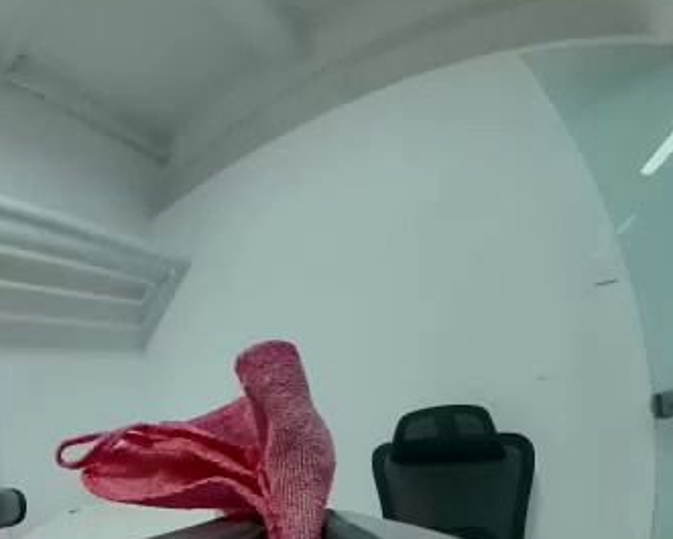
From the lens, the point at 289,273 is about 55.4 inches away.
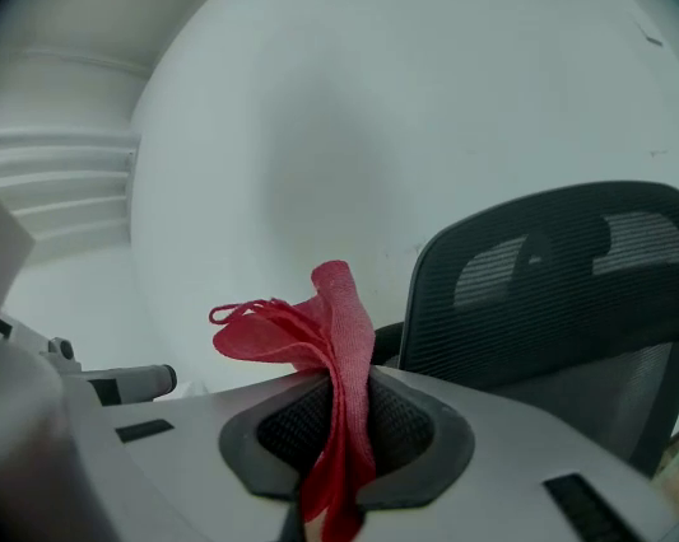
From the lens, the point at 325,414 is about 3.4 inches away.
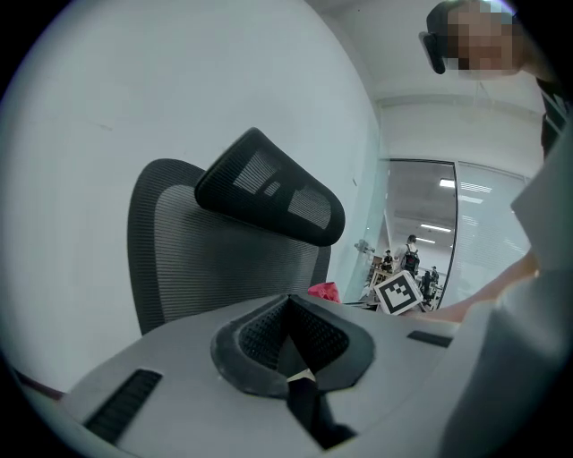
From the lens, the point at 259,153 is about 8.0 inches away.
